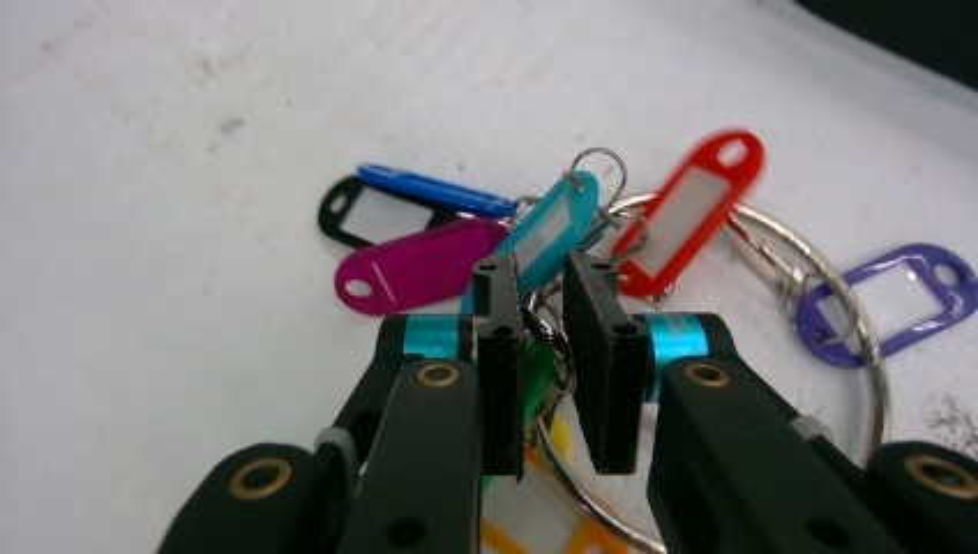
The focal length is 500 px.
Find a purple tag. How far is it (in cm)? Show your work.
Pixel: (402, 273)
Edge pixels: (413, 233), (433, 302)
Span in pixels = sqrt((433 - 413)^2 + (302 - 233)^2) = 72 px
Real span ≈ 2.0 cm
Depth = focal length * real span / span in pixels = 500 * 2.0 / 72 = 13.9 cm
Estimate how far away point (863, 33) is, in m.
0.160
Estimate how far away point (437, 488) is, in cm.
4.9
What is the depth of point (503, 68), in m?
0.171
